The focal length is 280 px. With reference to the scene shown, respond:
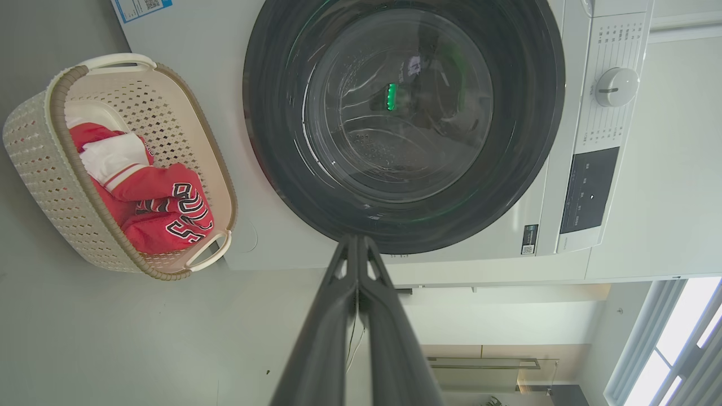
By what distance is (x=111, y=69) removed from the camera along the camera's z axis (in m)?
0.305

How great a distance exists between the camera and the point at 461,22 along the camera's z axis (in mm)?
350

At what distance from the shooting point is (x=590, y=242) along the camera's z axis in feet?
1.717

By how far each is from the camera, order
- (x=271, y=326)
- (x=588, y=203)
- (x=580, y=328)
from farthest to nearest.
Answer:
(x=580, y=328), (x=271, y=326), (x=588, y=203)

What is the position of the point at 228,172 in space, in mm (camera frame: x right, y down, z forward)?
(-221, -71, 451)

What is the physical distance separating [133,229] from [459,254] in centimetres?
52.2

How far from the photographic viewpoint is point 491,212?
441mm

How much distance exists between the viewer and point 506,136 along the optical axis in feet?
1.307

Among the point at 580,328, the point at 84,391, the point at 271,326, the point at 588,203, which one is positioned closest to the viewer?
the point at 84,391

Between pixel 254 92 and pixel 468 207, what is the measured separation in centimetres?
36.7

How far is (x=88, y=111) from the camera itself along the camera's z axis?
0.326m

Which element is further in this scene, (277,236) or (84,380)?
(277,236)

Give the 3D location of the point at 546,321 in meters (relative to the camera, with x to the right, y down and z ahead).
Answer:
(1.927, 1.113, 2.839)

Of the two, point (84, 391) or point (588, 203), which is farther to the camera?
point (588, 203)

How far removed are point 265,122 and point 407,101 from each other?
0.220m

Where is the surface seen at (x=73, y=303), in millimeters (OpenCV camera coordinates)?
(-359, 109, 322)

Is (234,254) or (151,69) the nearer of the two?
(151,69)

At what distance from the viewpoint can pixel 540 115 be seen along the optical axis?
37.8cm

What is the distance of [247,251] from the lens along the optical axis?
55.9cm

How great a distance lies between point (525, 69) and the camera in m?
0.360

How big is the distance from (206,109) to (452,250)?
494 millimetres

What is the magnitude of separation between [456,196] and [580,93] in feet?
0.808

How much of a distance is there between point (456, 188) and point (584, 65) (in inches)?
10.15
